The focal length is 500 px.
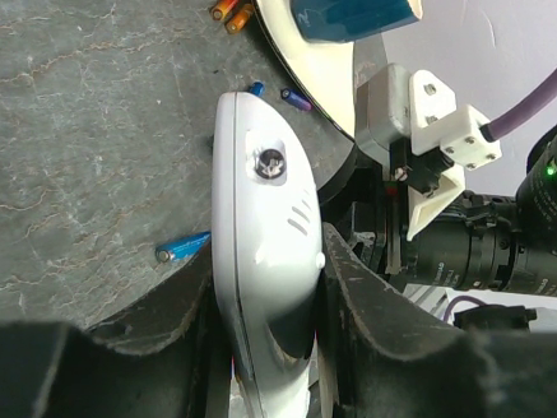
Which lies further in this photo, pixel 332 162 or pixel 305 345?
pixel 332 162

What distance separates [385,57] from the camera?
810 millimetres

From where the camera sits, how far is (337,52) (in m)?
0.56

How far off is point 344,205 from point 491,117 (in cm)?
58.1

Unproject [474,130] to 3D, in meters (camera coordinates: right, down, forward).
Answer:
(0.075, -0.030, 0.187)

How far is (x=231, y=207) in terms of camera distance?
84 mm

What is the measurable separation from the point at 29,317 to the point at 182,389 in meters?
0.17

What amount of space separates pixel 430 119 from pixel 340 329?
0.15 m

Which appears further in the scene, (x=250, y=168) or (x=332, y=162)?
(x=332, y=162)

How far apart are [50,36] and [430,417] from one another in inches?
10.07

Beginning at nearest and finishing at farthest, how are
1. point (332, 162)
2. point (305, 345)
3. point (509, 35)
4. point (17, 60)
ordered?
1. point (305, 345)
2. point (17, 60)
3. point (332, 162)
4. point (509, 35)

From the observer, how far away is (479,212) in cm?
27.4

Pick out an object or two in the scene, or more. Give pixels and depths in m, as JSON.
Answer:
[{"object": "remote control", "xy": [264, 235], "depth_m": 0.083}]

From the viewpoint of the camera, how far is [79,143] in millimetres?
247

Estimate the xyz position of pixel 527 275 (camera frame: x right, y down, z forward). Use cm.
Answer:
(13.6, 3.6, 27.4)

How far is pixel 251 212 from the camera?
8.4cm

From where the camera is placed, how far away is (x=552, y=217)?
231mm

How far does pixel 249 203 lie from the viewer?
0.275 feet
